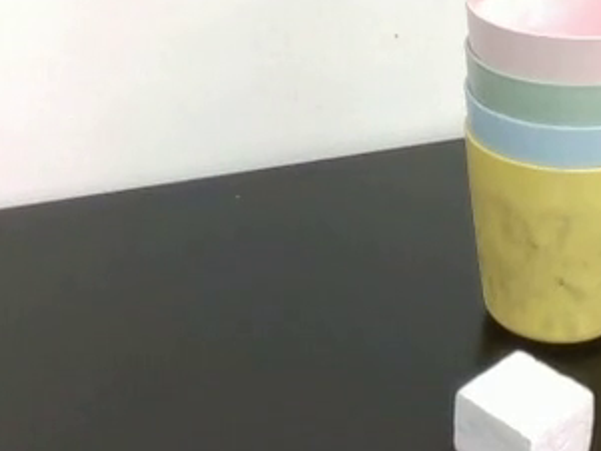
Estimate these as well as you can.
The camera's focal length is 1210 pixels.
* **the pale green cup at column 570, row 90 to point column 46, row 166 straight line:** 309 mm
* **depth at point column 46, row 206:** 644 mm
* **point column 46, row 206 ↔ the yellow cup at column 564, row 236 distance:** 292 mm
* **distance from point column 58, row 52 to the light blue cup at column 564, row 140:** 279 mm
